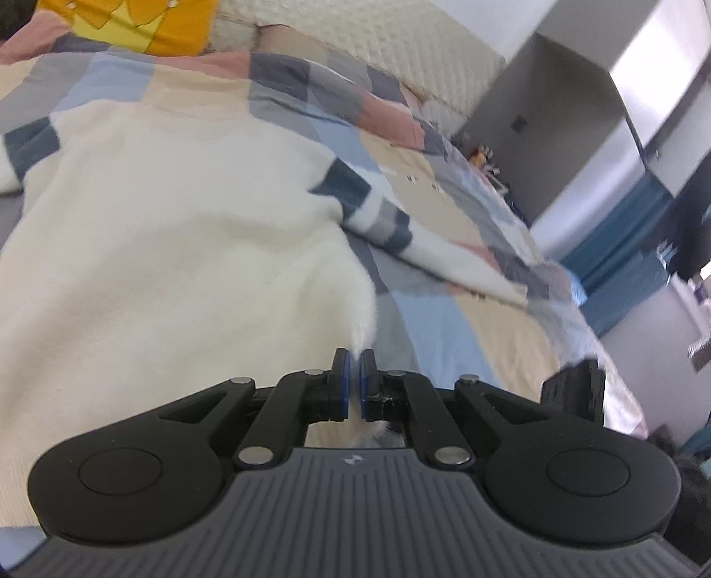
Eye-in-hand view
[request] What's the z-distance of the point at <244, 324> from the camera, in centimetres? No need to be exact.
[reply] 31 cm
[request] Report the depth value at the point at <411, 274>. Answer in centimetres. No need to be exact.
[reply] 54 cm
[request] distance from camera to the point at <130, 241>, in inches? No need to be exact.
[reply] 11 in
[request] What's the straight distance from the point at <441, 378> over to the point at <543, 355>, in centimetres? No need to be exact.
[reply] 31 cm
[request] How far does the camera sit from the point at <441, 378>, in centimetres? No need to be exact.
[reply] 40 cm
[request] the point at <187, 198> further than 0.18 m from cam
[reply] yep
